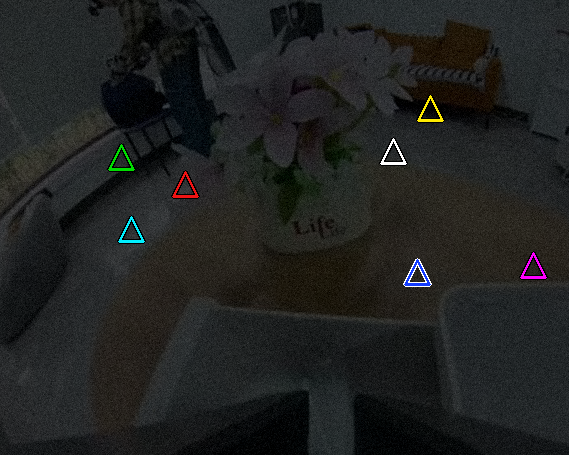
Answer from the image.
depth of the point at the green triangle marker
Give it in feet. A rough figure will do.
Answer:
7 ft
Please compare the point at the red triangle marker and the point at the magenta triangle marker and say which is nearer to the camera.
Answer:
The point at the magenta triangle marker
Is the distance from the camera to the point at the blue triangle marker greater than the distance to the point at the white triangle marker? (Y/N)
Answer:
N
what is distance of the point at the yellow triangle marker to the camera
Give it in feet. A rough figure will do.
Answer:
7 ft
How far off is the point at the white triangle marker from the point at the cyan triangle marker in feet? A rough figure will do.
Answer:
6 ft
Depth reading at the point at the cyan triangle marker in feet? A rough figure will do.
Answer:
5 ft
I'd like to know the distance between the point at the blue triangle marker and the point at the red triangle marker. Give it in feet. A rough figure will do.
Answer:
6 ft
